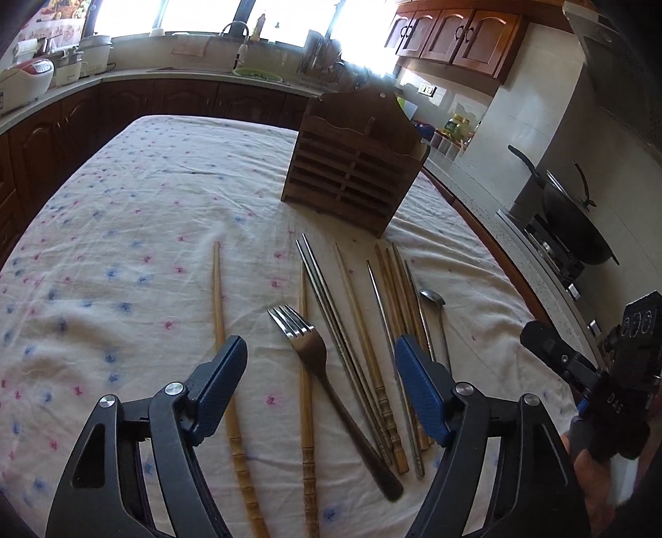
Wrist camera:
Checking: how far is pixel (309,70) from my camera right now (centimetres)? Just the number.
122.0

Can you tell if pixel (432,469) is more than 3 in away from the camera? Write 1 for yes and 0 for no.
1

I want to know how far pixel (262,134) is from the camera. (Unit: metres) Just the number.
0.469

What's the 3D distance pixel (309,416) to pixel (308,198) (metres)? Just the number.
0.244

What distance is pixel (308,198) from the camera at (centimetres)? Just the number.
30.5

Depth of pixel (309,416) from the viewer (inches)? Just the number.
5.6

